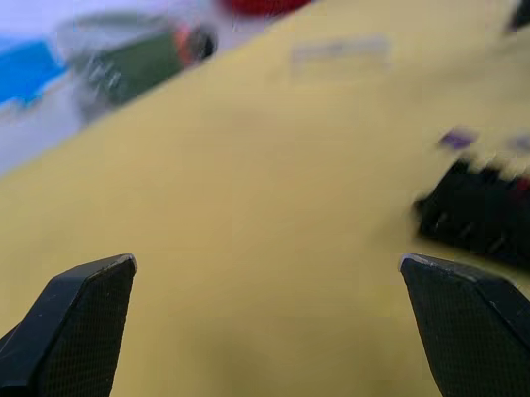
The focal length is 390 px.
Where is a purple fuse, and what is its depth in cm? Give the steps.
Pixel: (457, 139)
Edges: (445, 133), (471, 143)
Apparent span = sqrt((471 - 445)^2 + (143 - 133)^2) = 28 px
Real span: about 1.9 cm
Depth = focal length * real span / apparent span = 390 * 1.9 / 28 = 26.5 cm
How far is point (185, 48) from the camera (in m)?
0.517
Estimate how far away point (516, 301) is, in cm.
6.9
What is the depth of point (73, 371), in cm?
6.5
